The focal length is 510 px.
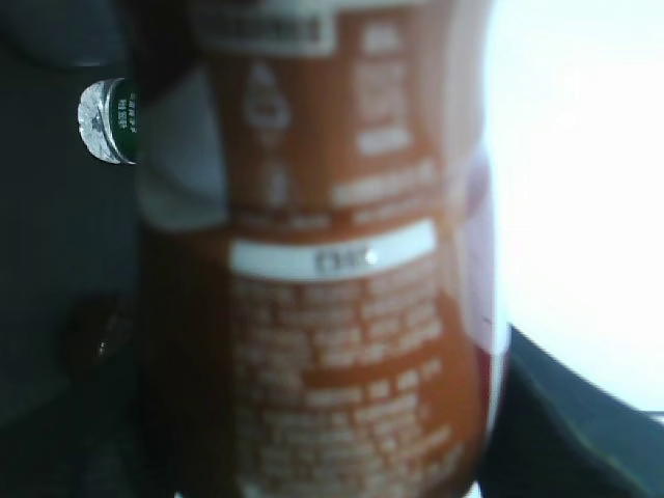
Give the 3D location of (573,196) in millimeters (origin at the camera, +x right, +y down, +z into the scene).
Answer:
(202, -28, 433)

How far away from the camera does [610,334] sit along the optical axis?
0.451 meters

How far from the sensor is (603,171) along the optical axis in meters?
0.432

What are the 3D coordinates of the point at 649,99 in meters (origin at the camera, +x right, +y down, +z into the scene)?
(0.263, -0.109, 0.428)

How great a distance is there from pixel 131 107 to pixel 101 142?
0.102 feet

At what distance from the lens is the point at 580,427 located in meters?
0.068

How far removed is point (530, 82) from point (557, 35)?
42mm

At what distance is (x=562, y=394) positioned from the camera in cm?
7.4

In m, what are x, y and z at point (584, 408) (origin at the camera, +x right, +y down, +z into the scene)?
(0.035, 0.025, 0.071)

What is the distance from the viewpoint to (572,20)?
1.357 ft

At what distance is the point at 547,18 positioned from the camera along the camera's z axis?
41.2cm

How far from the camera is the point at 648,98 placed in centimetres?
42.7

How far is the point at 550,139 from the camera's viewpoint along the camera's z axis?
42.5 centimetres

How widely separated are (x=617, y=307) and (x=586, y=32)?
0.768 feet

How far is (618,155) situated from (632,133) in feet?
0.068

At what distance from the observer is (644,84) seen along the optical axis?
0.426 m
